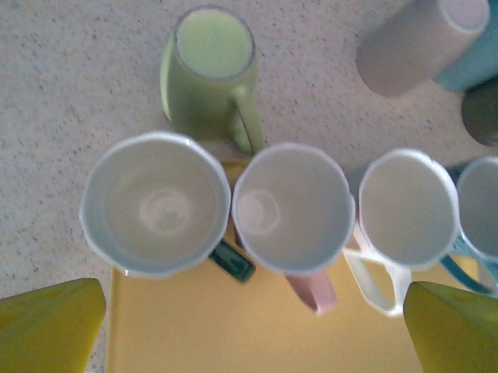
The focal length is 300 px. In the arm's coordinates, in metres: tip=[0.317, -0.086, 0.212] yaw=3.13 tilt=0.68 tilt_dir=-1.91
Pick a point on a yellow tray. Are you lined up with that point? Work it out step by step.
Yellow tray: pixel (196, 320)
Where the gripper would land if lowered vertically: (213, 265)
Offset right in the image: about -0.002 m
Offset up in the image: about -0.058 m
Image right, in the arm's axes = (cos(yaw), sin(yaw)) = (cos(3.13), sin(3.13)) = (-1.000, 0.012)
Image up, in the arm's axes = (-sin(yaw), cos(yaw)) = (-0.012, -1.000)
Move = offset right * image right + offset up * image up = -0.002 * (-1.000, 0.012) + (-0.058) * (-0.012, -1.000) = (0.003, 0.058) m
Goal = tip + move = (0.317, -0.086) + (0.003, 0.058) = (0.320, -0.028) m
Distance to move = sqrt(0.003^2 + 0.058^2) = 0.058 m
Lined up (within 0.02 m)? 0.058 >= 0.02, so no
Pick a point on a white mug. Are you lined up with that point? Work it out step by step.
White mug: pixel (405, 231)
Where the gripper would land if lowered vertically: (213, 265)
Offset right in the image: about 0.151 m
Offset up in the image: about 0.023 m
Image right, in the arm's axes = (cos(yaw), sin(yaw)) = (cos(3.13), sin(3.13)) = (-1.000, 0.012)
Image up, in the arm's axes = (-sin(yaw), cos(yaw)) = (-0.012, -1.000)
Move = offset right * image right + offset up * image up = 0.151 * (-1.000, 0.012) + 0.023 * (-0.012, -1.000) = (-0.151, -0.021) m
Goal = tip + move = (0.317, -0.086) + (-0.151, -0.021) = (0.166, -0.107) m
Distance to move = sqrt((-0.151)^2 + (-0.021)^2) = 0.152 m
Lined up (within 0.02 m)? 0.152 >= 0.02, so no
